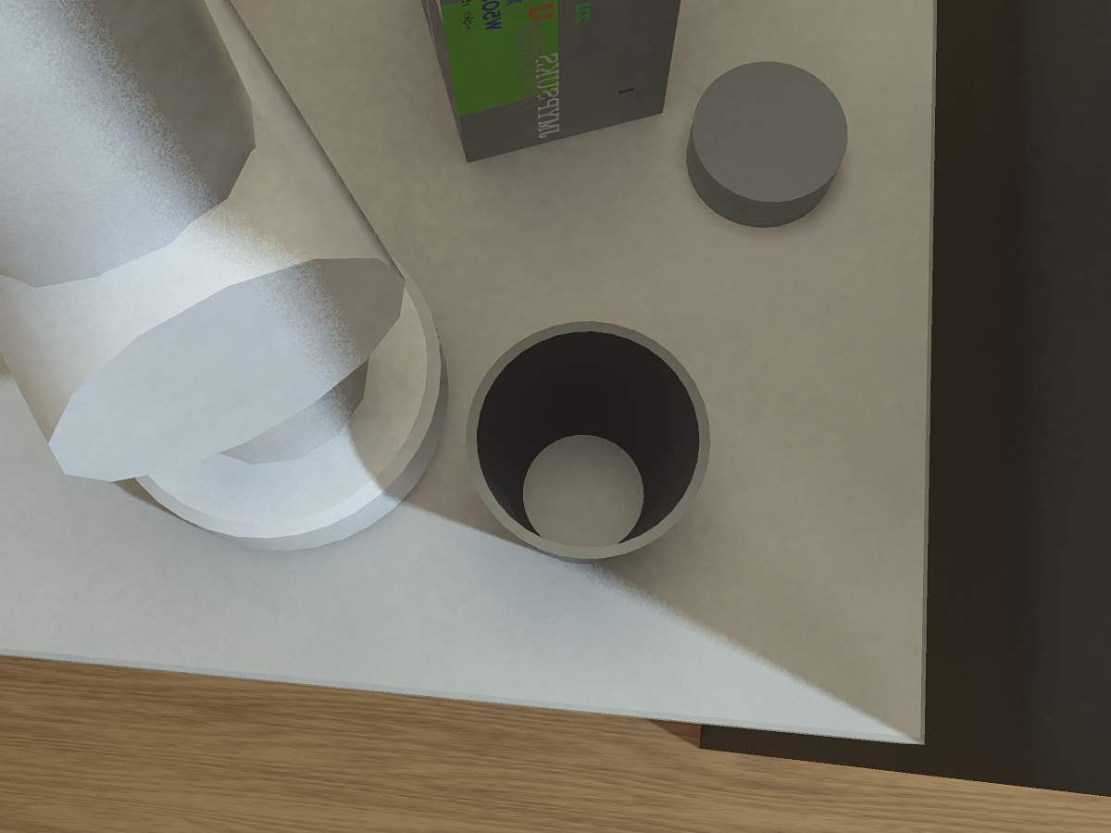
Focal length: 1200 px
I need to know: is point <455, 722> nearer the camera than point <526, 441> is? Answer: Nope.
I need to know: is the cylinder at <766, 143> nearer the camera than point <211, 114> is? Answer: Nope.
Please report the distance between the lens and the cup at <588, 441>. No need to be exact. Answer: 41cm.
